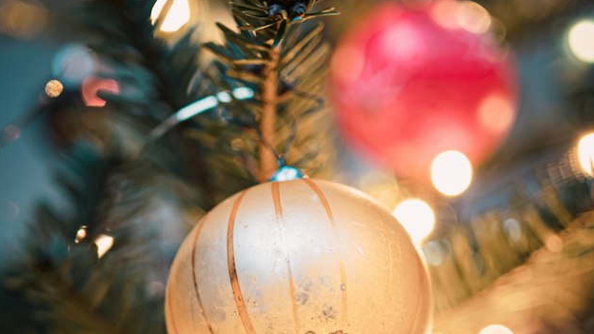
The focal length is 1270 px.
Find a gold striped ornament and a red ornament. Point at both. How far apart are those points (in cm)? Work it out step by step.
Gold striped ornament: at (297, 306), depth: about 26.4 cm
Red ornament: at (423, 86), depth: about 44.5 cm
Gap in the image plane: about 9.4 cm
Depth gap = 44.5 - 26.4 = 18.1 cm
Total distance = sqrt(gap in the image plane^2 + depth gap^2) = sqrt(9.4^2 + 18.1^2) = 20.4 cm
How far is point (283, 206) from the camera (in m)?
0.267
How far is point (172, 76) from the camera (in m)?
0.325
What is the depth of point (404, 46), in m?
0.447
